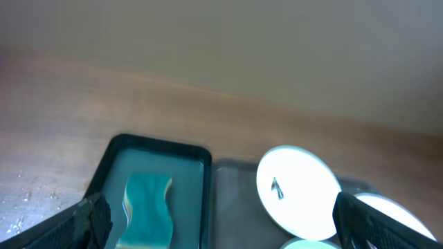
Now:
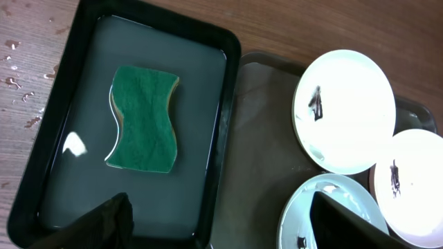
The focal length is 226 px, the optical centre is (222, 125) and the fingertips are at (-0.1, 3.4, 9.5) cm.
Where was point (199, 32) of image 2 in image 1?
[182, 150]
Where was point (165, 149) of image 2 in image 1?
[164, 228]
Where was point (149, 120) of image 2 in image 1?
[151, 208]
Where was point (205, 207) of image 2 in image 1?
out of view
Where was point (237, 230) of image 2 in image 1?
out of view
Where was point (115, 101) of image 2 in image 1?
[128, 197]
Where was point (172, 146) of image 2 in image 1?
[169, 225]
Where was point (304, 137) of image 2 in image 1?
[273, 213]
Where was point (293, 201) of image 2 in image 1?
out of view
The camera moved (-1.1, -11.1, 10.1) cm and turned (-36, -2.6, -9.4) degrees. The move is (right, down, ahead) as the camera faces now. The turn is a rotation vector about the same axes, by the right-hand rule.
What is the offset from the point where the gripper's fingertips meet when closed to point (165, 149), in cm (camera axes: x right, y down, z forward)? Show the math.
In image 1: (164, 228)
Lens distortion: small
Corrected for the turn = (164, 228) rotated by (36, 2.6, 9.4) degrees = (175, 70)
Parallax in y = 70 - 149 = -79 px
Pixels from centre = 70 - 125 = -55 px
Depth = (focal length × move down - pixels from centre × move ahead) / parallax = (226 × (-11.1) - (-55) × 10.1) / (-79) = (-2508.6 - (-555.5)) / (-79) = -1953.1 / (-79) = 24.7 cm
Right of the camera = (x - centre x) × depth / focal length = (165 - 222) × 24.7 / 226 = -6.2 cm
Down from the camera = (y - centre y) × depth / focal length = (149 - 125) × 24.7 / 226 = 2.6 cm
From the fingertips = (right, down, depth) - fingertips = (-6.2, 2.6, 24.7) - (-0.1, 3.4, 9.5) = (-6.1, -0.8, 15.2) cm
Between the fingers? no
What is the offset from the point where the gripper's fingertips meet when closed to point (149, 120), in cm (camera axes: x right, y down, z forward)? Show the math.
In image 1: (151, 208)
Lens distortion: small
Corrected for the turn = (151, 208) rotated by (36, 2.6, 9.4) degrees = (163, 50)
Parallax in y = 50 - 120 = -70 px
Pixels from centre = 50 - 125 = -75 px
Depth = (focal length × move down - pixels from centre × move ahead) / parallax = (226 × (-11.1) - (-75) × 10.1) / (-70) = (-2508.6 - (-757.5)) / (-70) = -1751.1 / (-70) = 25.0 cm
Right of the camera = (x - centre x) × depth / focal length = (149 - 222) × 25.0 / 226 = -8.1 cm
Down from the camera = (y - centre y) × depth / focal length = (120 - 125) × 25.0 / 226 = -0.6 cm
From the fingertips = (right, down, depth) - fingertips = (-8.1, -0.6, 25.0) - (-0.1, 3.4, 9.5) = (-8.0, -4.0, 15.5) cm
Between the fingers? no
